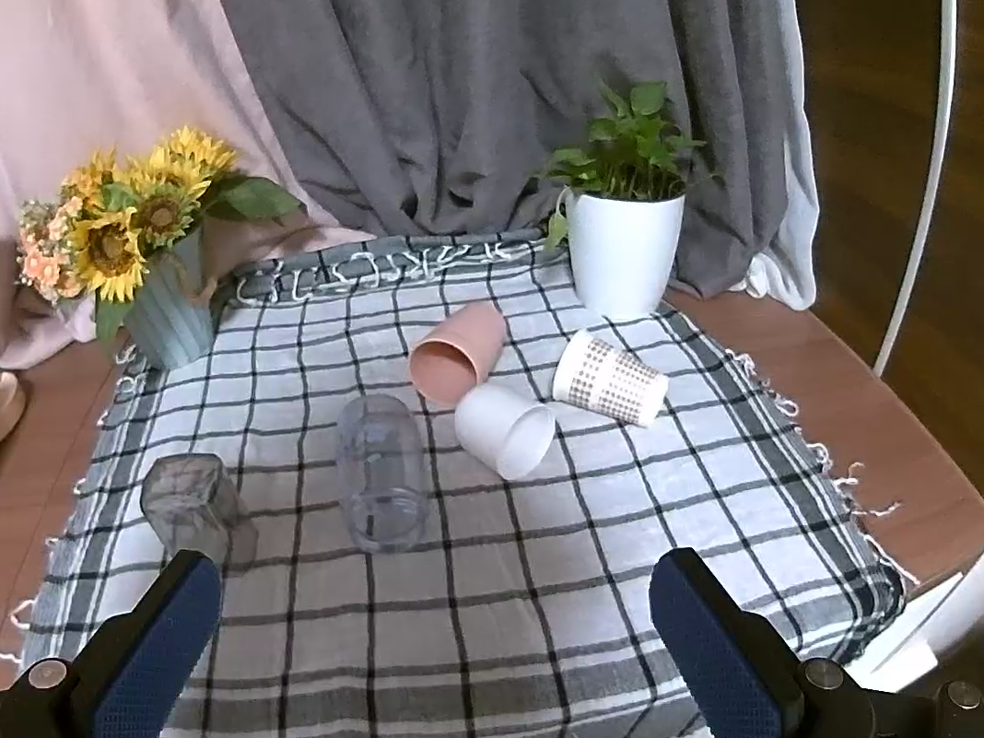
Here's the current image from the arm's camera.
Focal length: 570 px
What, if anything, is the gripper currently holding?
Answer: The gripper is not holding anything.
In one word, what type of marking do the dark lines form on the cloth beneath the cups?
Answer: Checkered
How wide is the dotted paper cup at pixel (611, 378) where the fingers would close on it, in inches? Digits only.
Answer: 2.4
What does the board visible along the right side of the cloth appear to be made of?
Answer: It appears to be made of wood.
